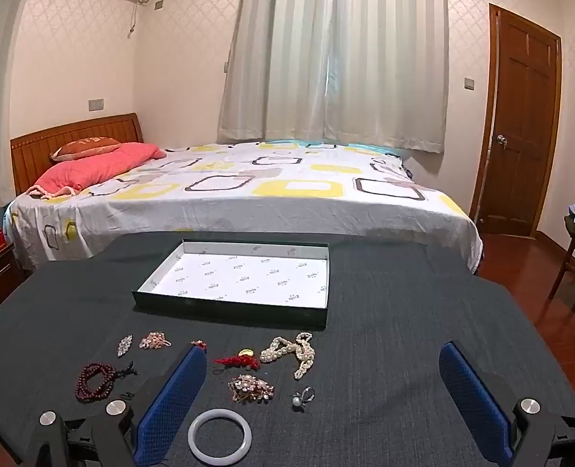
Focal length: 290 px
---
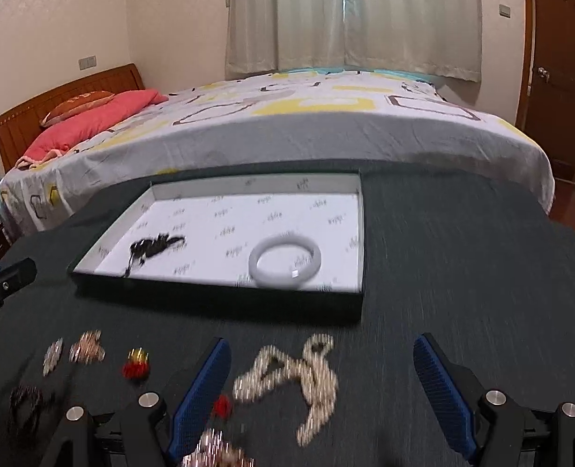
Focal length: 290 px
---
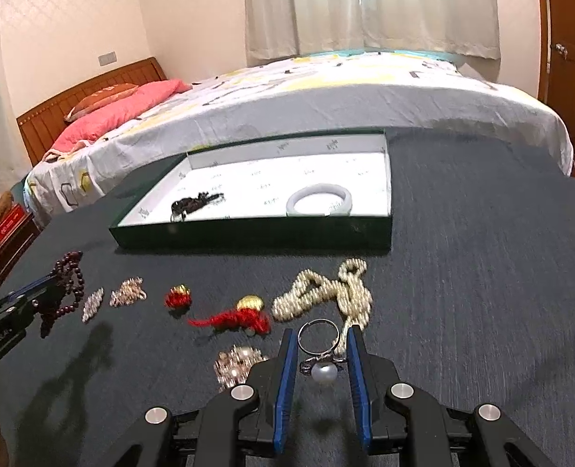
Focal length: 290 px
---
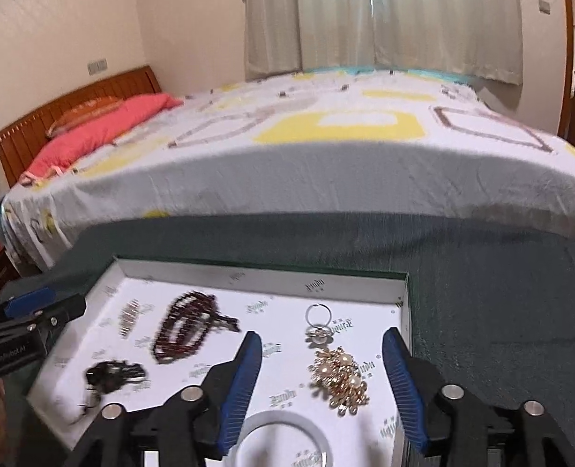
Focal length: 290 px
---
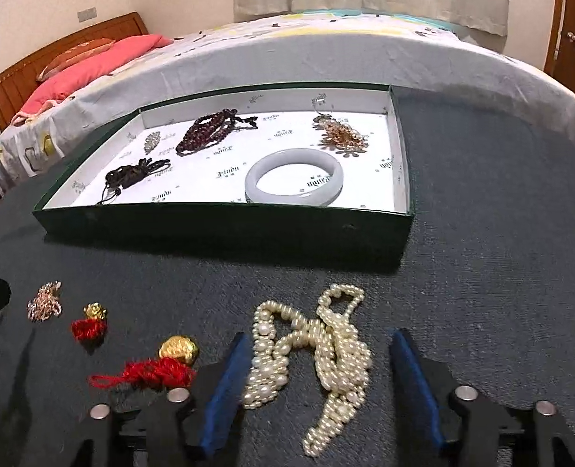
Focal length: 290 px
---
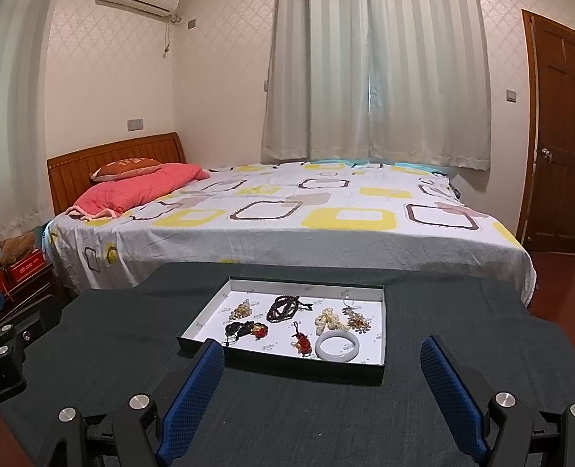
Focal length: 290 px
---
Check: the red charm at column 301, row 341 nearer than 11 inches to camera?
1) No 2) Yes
1
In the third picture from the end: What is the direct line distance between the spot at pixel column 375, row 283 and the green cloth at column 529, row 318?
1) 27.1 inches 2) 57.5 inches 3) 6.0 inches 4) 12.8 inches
3
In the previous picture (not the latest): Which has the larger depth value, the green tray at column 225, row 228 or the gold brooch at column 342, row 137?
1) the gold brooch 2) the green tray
1
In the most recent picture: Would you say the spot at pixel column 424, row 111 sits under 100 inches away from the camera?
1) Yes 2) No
1
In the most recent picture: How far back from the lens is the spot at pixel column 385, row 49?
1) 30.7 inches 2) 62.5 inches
2
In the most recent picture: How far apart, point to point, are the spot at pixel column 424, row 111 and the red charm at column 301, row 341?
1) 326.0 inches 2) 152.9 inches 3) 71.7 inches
3
